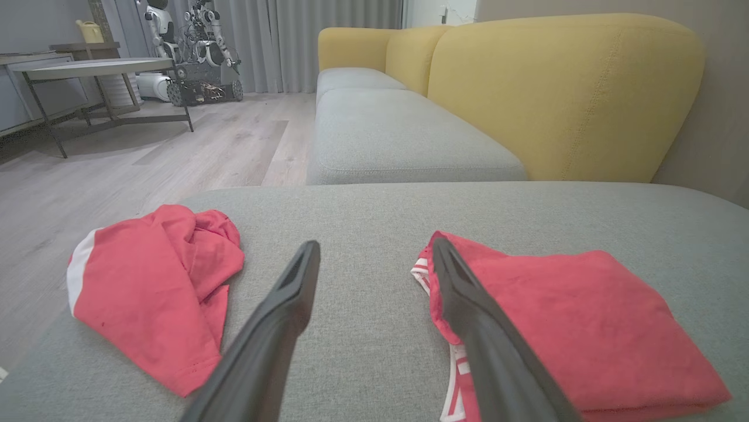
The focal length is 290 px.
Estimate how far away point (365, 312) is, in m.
0.262
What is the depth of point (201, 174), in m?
1.395
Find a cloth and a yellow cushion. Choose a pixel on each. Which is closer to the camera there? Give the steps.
Cloth: pixel (152, 265), depth ≈ 24.9 cm
Yellow cushion: pixel (573, 85), depth ≈ 63.7 cm
Comparison: 24.9 < 63.7
Closer to the camera: cloth
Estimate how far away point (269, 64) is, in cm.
324.8
